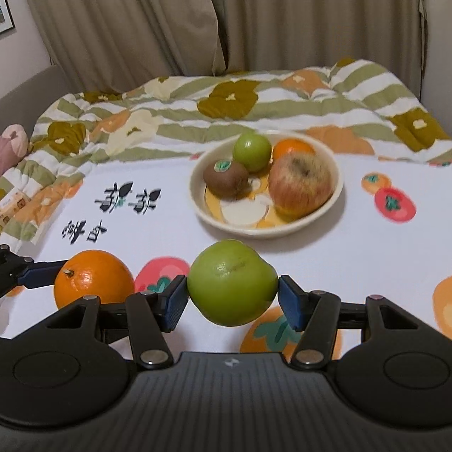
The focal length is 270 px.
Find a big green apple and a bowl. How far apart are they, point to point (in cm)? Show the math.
Big green apple: at (231, 285), depth ≈ 12.3 cm
Bowl: at (231, 216), depth ≈ 32.4 cm
Offset in the image plane ≈ 3.4 cm
Depth offset = 32.4 - 12.3 = 20.1 cm
Straight-line distance = √(offset in the image plane² + depth offset²) = √(3.4² + 20.1²) = 20.4 cm
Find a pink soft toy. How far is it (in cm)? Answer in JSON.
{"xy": [7, 150], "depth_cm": 80.0}
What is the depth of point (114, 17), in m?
1.030
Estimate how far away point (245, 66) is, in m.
1.203
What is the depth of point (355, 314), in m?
0.085
